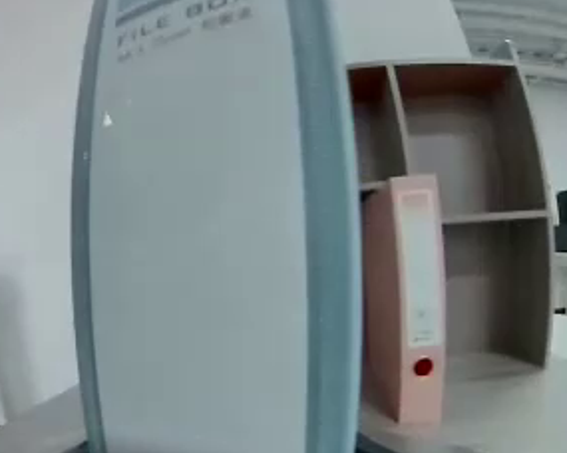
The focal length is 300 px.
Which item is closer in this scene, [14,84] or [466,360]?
[466,360]

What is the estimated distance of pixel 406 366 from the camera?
34.7 cm

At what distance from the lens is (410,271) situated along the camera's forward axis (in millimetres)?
356

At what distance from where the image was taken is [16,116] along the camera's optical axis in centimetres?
77.4

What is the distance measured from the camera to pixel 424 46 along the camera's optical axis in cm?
64.0

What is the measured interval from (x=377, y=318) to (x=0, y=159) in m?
1.209

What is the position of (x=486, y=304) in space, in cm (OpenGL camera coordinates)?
(43.4, -14.8, -57.6)

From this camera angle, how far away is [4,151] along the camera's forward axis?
0.771 metres

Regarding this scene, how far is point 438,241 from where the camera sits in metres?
0.356

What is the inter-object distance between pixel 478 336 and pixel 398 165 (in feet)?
1.303

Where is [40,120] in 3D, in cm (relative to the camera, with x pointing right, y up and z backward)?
(-72.8, 36.7, -75.6)

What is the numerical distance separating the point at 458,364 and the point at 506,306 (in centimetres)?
17.7

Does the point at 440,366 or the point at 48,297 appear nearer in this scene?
the point at 440,366

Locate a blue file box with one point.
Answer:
(217, 289)

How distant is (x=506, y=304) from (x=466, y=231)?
18.1cm

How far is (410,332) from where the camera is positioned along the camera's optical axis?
350mm

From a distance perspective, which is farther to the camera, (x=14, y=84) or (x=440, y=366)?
(x=14, y=84)

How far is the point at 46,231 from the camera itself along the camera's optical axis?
0.724m
